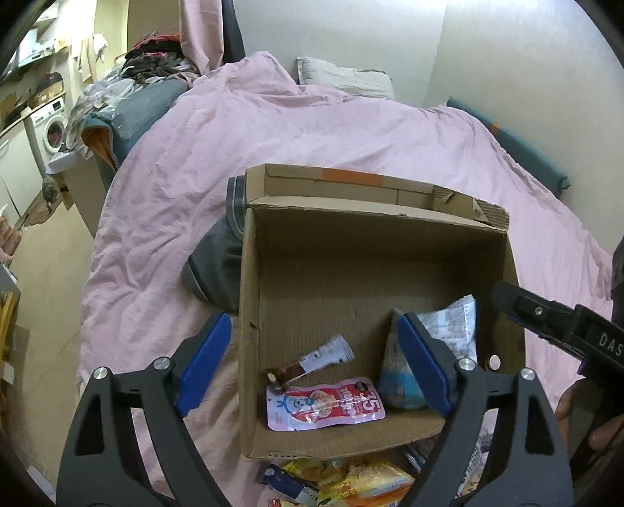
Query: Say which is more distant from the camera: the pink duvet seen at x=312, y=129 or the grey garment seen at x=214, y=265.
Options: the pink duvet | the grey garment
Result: the pink duvet
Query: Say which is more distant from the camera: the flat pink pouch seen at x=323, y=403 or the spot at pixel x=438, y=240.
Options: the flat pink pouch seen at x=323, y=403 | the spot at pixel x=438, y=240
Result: the spot at pixel x=438, y=240
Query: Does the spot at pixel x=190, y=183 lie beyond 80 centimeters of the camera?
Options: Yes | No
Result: No
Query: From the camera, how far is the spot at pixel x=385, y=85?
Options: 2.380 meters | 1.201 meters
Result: 1.201 meters
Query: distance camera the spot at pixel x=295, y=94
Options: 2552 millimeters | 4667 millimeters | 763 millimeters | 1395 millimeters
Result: 763 millimeters
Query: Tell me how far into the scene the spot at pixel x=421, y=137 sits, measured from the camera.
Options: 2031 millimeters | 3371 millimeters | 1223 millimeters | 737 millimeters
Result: 737 millimeters
